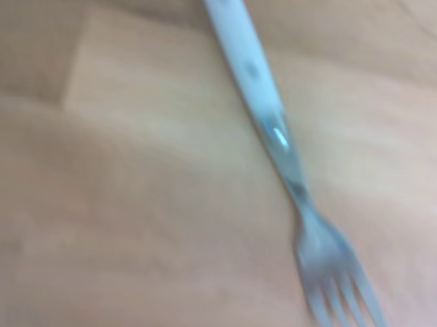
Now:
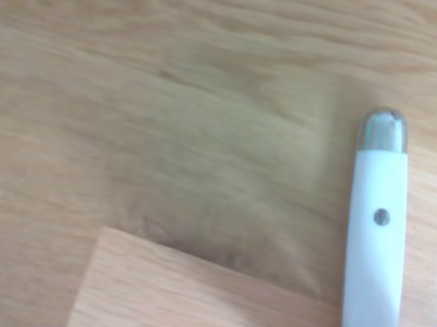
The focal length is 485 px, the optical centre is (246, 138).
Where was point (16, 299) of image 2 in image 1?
[34, 66]
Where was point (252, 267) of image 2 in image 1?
[191, 35]
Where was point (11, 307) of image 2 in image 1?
[32, 72]
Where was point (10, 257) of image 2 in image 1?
[28, 41]
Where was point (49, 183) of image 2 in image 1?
out of view
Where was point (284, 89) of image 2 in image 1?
out of view
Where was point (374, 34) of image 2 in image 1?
out of view
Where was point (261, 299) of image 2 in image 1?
[198, 54]
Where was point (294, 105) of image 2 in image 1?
out of view
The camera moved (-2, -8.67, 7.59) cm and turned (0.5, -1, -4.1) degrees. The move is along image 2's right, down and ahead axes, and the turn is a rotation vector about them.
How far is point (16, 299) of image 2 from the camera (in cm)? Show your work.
In image 1: (34, 66)
Lens distortion: small
Corrected for the turn = (34, 66) rotated by (-0.5, 1, 4.1) degrees = (50, 56)
Disparity in y = 56 - 299 = -243 px
Pixels from centre = 56 - 138 = -82 px
Depth = (focal length * move down - pixels from centre * move ahead) / disparity = (485 * (-8.67) - (-82) * 7.59) / (-243) = (-4204.95 - (-622.38)) / (-243) = -3582.57 / (-243) = 14.7 cm
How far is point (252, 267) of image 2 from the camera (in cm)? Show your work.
In image 1: (191, 35)
Lens distortion: small
Corrected for the turn = (191, 35) rotated by (-0.5, 1, 4.1) degrees = (207, 36)
Disparity in y = 36 - 267 = -231 px
Pixels from centre = 36 - 138 = -102 px
Depth = (focal length * move down - pixels from centre * move ahead) / disparity = (485 * (-8.67) - (-102) * 7.59) / (-231) = (-4204.95 - (-774.18)) / (-231) = -3430.77 / (-231) = 14.9 cm
